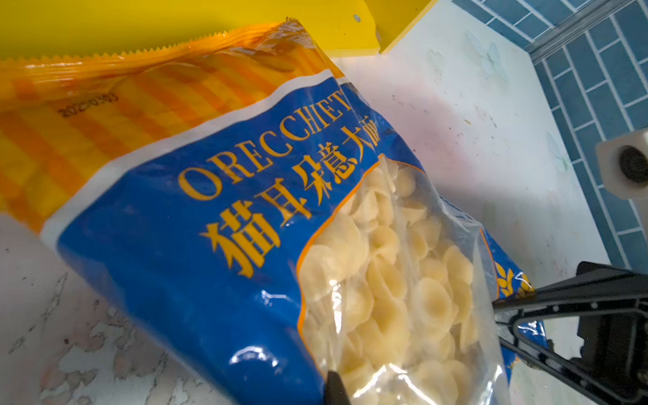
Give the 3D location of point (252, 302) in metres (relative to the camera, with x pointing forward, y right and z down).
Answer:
(0.070, -0.017, 0.022)

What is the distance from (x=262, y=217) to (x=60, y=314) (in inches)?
5.11

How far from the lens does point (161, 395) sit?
153mm

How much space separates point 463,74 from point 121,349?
1.730 feet

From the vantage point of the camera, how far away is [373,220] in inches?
4.90

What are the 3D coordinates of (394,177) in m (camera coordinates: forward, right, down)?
(0.152, 0.033, -0.011)

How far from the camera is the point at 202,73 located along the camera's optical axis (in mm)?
120

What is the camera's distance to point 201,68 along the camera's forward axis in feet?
0.40

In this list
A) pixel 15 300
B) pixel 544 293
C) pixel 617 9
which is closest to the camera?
pixel 15 300

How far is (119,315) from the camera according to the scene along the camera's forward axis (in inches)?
6.05

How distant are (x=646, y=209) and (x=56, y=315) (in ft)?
0.99

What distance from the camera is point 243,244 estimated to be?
7.8 cm

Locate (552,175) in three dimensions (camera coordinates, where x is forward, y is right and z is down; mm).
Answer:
(570, 400, -44)

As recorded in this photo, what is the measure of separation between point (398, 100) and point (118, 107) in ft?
1.05

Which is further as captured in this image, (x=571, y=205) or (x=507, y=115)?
(x=571, y=205)

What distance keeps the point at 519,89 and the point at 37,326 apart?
2.436ft

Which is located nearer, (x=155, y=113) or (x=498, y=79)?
(x=155, y=113)

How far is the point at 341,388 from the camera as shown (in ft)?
0.27

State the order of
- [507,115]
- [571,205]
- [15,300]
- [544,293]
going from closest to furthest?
[15,300]
[544,293]
[507,115]
[571,205]

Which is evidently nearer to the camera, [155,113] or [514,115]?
[155,113]

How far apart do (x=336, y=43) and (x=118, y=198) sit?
11.42 inches

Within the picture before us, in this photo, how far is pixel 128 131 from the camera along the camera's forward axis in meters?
0.09

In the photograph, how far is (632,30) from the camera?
64.1cm
